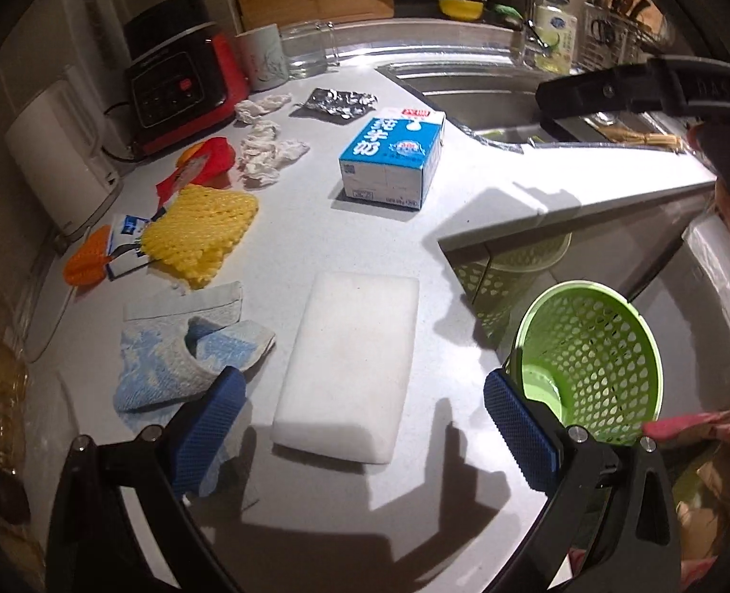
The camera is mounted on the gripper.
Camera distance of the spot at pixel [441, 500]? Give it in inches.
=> 4.5
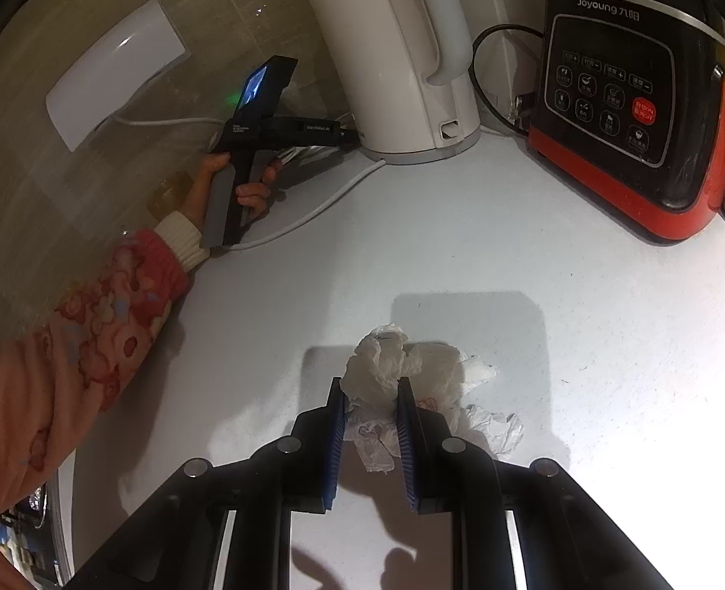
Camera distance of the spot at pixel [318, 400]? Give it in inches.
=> 7.2
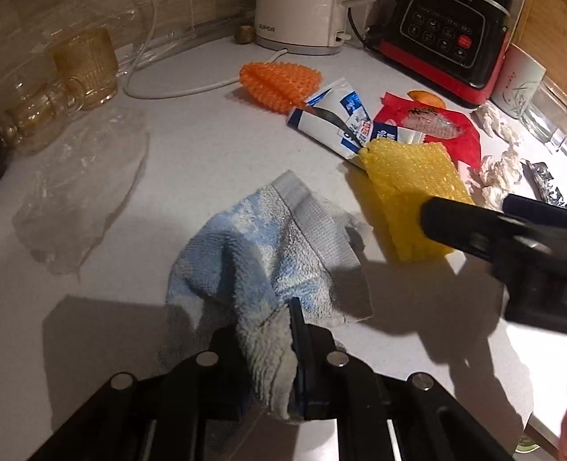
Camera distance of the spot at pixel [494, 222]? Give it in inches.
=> 2.6
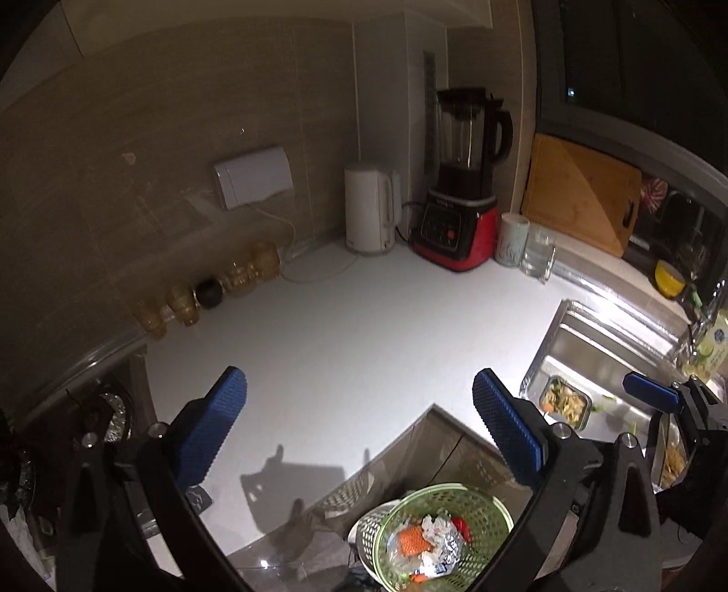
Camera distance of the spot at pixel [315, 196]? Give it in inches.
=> 30.5
